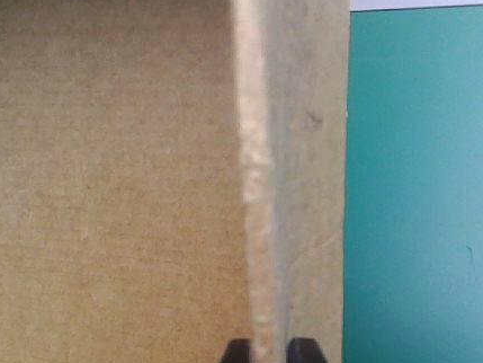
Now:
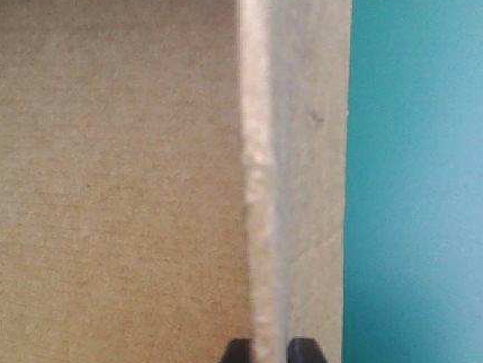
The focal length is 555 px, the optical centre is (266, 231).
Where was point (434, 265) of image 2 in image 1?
[390, 294]
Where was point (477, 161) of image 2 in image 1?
[423, 198]
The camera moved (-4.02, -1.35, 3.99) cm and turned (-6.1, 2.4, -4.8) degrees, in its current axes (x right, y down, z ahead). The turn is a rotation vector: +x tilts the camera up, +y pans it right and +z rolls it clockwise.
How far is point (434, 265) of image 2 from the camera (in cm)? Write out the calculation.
Match in image 1: (390, 294)
Lens distortion: small
Without the rotation = (390, 294) rotated by (6.1, -2.4, 4.8) degrees = (362, 243)
Parallax in x = 362 - 434 = -72 px
Pixels from centre = 362 - 266 = 96 px
Depth = (focal length * move right - pixels from centre * move ahead) / parallax = (555 * (-4.02) - 96 * 3.99) / (-72) = (-2231.1 - 383.04) / (-72) = -2614.14 / (-72) = 36.3 cm
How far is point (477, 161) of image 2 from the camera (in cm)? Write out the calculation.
Match in image 1: (423, 198)
Lens distortion: small
Without the rotation = (423, 198) rotated by (6.1, -2.4, 4.8) degrees = (404, 151)
Parallax in x = 404 - 477 = -73 px
Pixels from centre = 404 - 266 = 138 px
Depth = (focal length * move right - pixels from centre * move ahead) / parallax = (555 * (-4.02) - 138 * 3.99) / (-73) = (-2231.1 - 550.62) / (-73) = -2781.72 / (-73) = 38.1 cm
